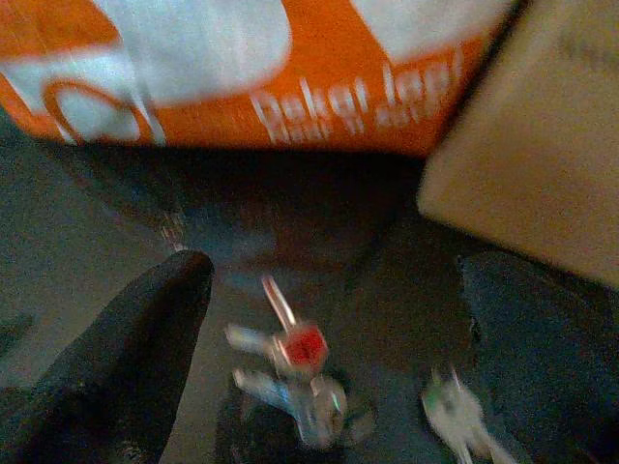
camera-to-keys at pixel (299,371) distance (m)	0.186
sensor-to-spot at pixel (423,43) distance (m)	0.158
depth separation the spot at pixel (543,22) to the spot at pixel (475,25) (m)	0.031
